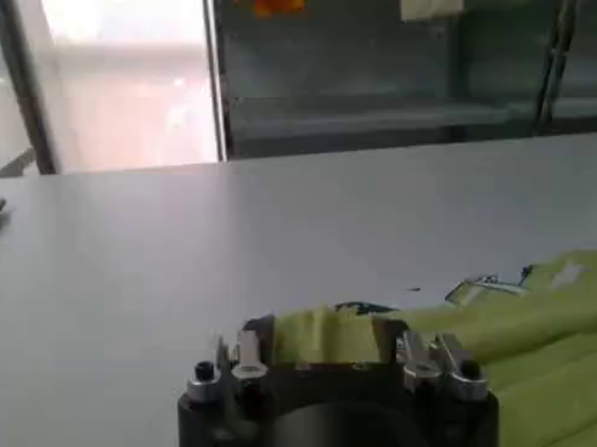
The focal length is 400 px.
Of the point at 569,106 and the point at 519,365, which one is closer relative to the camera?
the point at 519,365

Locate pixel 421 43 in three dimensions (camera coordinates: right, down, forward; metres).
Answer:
(0.461, -0.677, 1.504)

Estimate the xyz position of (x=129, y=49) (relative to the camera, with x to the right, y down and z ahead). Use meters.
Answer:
(-0.630, -0.651, 1.499)

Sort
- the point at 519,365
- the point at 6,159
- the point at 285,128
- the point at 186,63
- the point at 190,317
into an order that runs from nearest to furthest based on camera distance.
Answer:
1. the point at 519,365
2. the point at 190,317
3. the point at 6,159
4. the point at 285,128
5. the point at 186,63

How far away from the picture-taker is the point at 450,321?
0.232m

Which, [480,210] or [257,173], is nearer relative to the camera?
[480,210]

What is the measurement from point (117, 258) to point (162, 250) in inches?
1.50

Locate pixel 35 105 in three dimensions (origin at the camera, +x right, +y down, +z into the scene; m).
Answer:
(-0.990, -0.447, 1.511)

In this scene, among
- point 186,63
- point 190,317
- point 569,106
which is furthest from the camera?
point 186,63

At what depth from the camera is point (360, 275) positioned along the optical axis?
320mm

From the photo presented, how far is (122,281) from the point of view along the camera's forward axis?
31.9cm

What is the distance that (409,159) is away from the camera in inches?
23.99

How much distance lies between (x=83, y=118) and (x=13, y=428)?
1623mm

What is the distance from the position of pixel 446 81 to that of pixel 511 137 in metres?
0.397

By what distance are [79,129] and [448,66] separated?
1468 mm

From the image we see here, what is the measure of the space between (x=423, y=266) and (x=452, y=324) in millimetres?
103

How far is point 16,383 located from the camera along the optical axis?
0.225 metres

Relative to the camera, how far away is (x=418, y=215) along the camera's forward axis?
16.71 inches

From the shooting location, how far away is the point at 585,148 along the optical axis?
653mm

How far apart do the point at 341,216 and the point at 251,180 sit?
16.0 cm

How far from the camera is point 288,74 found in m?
1.442

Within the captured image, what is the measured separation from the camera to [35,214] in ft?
1.450
